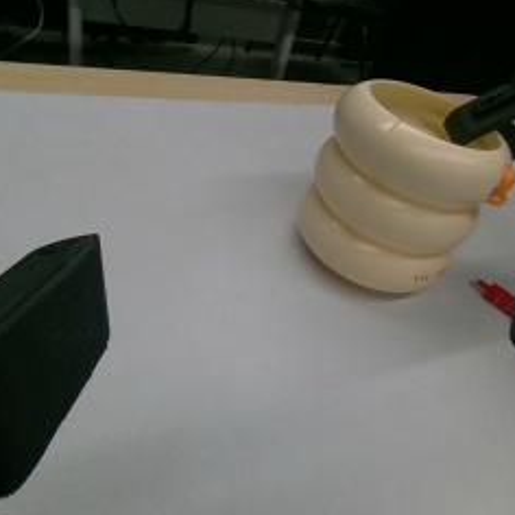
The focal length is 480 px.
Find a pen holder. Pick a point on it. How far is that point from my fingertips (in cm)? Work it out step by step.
Where the fingertips would meet: pixel (320, 285), depth ≈ 11.4 cm
Pen holder: pixel (402, 186), depth ≈ 23.7 cm
Ahead = object depth − fingertip depth = 23.7 − 11.4 = 12.3 cm
Right of the fingertips ≈ 5.1 cm
Down from the fingertips ≈ -4.1 cm
Distance = √(ahead² + right² + down²) = √(12.3² + 5.1² + (-4.1)²) = 13.9 cm
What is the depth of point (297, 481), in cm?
19.6
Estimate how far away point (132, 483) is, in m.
0.179
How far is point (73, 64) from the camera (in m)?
1.560
